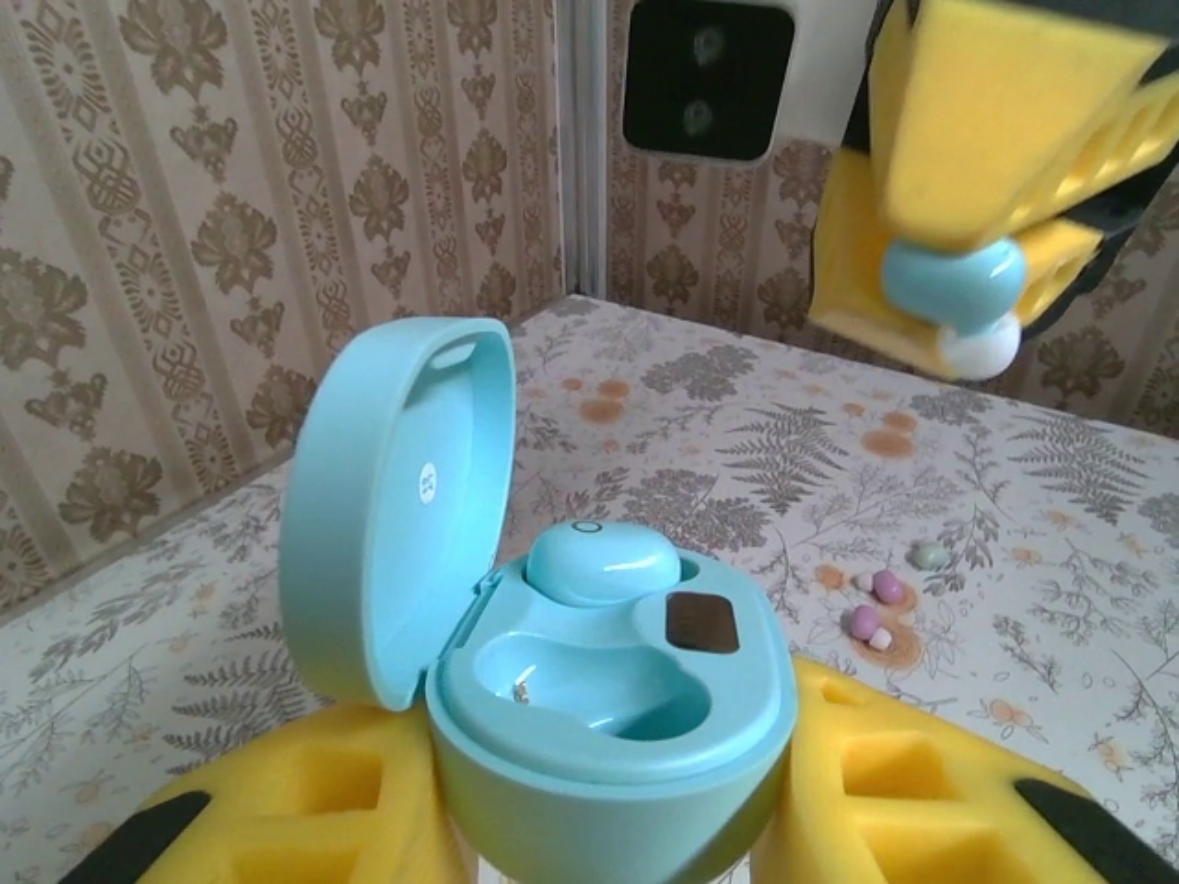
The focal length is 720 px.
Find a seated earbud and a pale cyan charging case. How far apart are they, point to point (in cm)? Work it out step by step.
Seated earbud: at (583, 562), depth: about 9.1 cm
Pale cyan charging case: at (546, 732), depth: about 6.5 cm
Gap in the image plane: about 1.1 cm
Depth gap = 9.1 - 6.5 = 2.6 cm
Straight-line distance = sqrt(gap in the image plane^2 + depth gap^2) = sqrt(1.1^2 + 2.6^2) = 2.8 cm
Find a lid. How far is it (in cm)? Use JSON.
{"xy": [361, 588], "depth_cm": 5.7}
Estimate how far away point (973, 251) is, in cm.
10.8
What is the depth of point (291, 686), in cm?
38.8
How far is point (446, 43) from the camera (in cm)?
63.4
